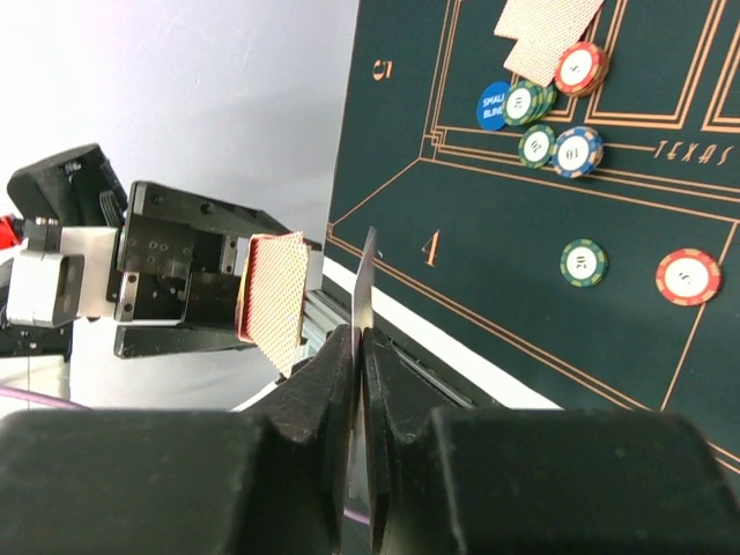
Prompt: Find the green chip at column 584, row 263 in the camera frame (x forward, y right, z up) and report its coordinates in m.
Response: 0.382, 0.183, 0.011

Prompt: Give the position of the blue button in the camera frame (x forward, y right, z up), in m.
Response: 0.468, 0.126, 0.168

